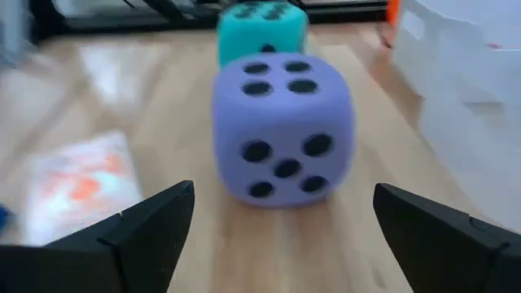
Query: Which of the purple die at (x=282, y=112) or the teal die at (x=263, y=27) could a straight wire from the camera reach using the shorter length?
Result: the purple die
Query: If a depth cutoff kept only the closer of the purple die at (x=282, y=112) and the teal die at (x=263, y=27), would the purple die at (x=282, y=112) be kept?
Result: yes
